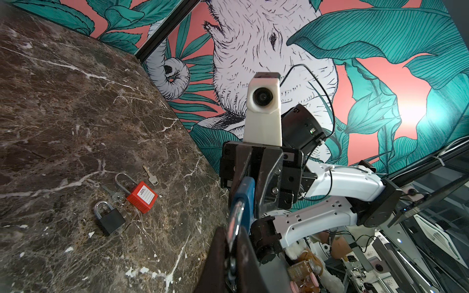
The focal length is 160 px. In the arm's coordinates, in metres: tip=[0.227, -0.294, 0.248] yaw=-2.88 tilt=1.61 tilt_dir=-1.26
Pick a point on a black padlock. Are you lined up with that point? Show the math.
Black padlock: pixel (113, 220)
Spot straight below the gripper: below the picture
Offset right in the picture: about -0.018 m
Offset up in the picture: about 0.132 m
Picture right, in the arm's axes = (cos(yaw), sin(yaw)) = (cos(-2.88), sin(-2.88)) = (-0.966, -0.259)
Picture up, in the arm's axes = (-sin(yaw), cos(yaw)) = (0.259, -0.966)
Move = offset right * picture right + offset up * picture up = -0.018 * (-0.966, -0.259) + 0.132 * (0.259, -0.966) = (0.052, -0.123) m
New position = tip + move = (0.227, -0.294) + (0.052, -0.123) = (0.279, -0.417) m
Length of the move = sqrt(0.052^2 + (-0.123)^2) = 0.134 m
Lined up (within 0.02 m)? 0.134 >= 0.02, so no
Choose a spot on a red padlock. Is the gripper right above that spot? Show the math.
Red padlock: pixel (142, 196)
Spot straight below the gripper: below the picture
Offset right in the picture: about -0.003 m
Offset up in the picture: about 0.190 m
Picture right, in the arm's axes = (cos(yaw), sin(yaw)) = (cos(-2.88), sin(-2.88)) = (-0.966, -0.259)
Picture up, in the arm's axes = (-sin(yaw), cos(yaw)) = (0.259, -0.966)
Move = offset right * picture right + offset up * picture up = -0.003 * (-0.966, -0.259) + 0.190 * (0.259, -0.966) = (0.052, -0.183) m
New position = tip + move = (0.227, -0.294) + (0.052, -0.183) = (0.279, -0.477) m
Length of the move = sqrt(0.052^2 + (-0.183)^2) = 0.190 m
Lined up (within 0.02 m)? 0.190 >= 0.02, so no
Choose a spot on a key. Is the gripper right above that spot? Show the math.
Key: pixel (152, 178)
Spot straight below the gripper: below the picture
Offset right in the picture: about -0.003 m
Offset up in the picture: about 0.265 m
Picture right, in the arm's axes = (cos(yaw), sin(yaw)) = (cos(-2.88), sin(-2.88)) = (-0.966, -0.259)
Picture up, in the arm's axes = (-sin(yaw), cos(yaw)) = (0.259, -0.966)
Move = offset right * picture right + offset up * picture up = -0.003 * (-0.966, -0.259) + 0.265 * (0.259, -0.966) = (0.072, -0.255) m
New position = tip + move = (0.227, -0.294) + (0.072, -0.255) = (0.299, -0.549) m
Length of the move = sqrt(0.072^2 + (-0.255)^2) = 0.265 m
Lined up (within 0.02 m)? 0.265 >= 0.02, so no
